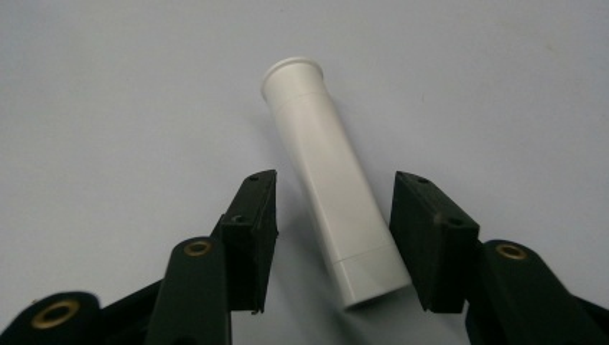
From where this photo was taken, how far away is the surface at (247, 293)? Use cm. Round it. 7 cm
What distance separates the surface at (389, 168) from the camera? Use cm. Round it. 13 cm
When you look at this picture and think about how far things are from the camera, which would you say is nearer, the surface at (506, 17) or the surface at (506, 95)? The surface at (506, 95)
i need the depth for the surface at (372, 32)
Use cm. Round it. 17 cm
